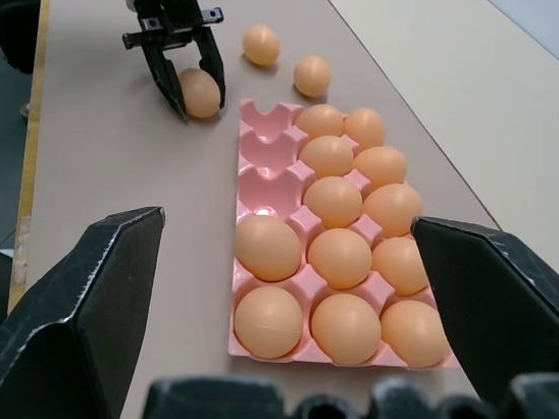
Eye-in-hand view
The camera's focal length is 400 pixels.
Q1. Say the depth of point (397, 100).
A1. 47 centimetres

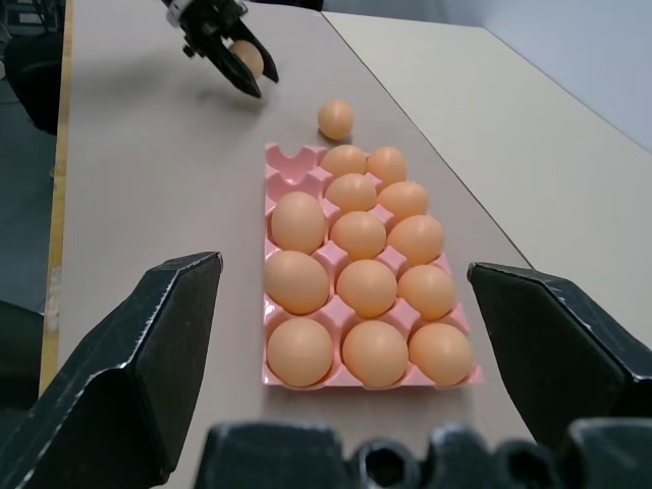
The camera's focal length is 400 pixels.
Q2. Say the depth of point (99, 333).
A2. 6 centimetres

